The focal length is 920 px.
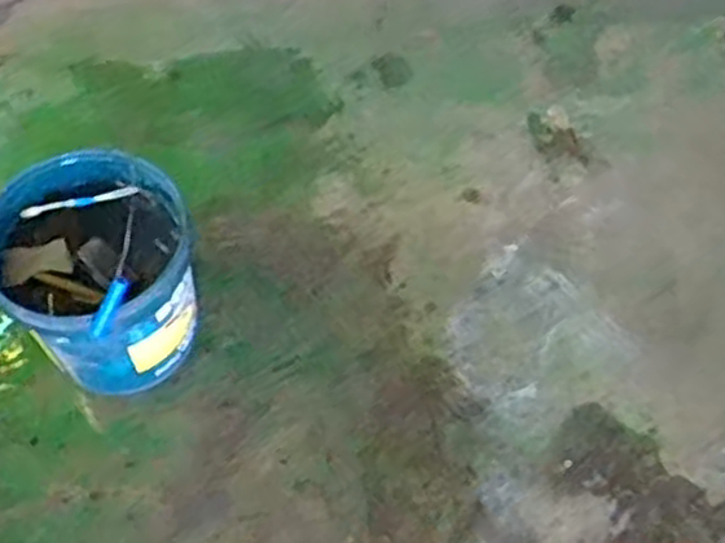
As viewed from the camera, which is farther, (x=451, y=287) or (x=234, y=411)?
(x=451, y=287)

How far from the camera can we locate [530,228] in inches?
70.28

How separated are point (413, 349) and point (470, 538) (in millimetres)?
341

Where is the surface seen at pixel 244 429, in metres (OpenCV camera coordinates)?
(-0.193, 0.258, 1.490)

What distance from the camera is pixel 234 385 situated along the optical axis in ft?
5.08

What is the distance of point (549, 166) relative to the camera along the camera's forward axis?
1.85 metres

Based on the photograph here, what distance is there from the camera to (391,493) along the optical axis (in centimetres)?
148.9

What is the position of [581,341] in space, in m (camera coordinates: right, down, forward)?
(0.404, 0.130, 1.701)

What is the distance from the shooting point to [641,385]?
163.8cm

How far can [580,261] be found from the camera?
1.75 metres

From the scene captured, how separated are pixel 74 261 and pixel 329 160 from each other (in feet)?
2.05

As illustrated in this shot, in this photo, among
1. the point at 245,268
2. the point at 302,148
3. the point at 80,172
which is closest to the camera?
the point at 80,172

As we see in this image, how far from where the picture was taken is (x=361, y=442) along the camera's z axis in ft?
5.00

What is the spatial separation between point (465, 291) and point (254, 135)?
0.53 metres

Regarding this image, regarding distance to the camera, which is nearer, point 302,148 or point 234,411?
point 234,411

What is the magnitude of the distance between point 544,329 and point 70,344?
2.749 feet

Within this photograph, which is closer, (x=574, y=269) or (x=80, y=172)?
(x=80, y=172)

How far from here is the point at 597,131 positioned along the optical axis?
2019 millimetres

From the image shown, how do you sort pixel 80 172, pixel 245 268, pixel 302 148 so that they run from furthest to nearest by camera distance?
pixel 302 148 → pixel 245 268 → pixel 80 172

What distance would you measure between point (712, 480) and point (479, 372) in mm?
446

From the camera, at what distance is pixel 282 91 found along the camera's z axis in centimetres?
179.4

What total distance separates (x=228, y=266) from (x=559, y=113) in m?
0.86

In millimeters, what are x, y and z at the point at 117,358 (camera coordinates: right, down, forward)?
(-386, 137, 1433)
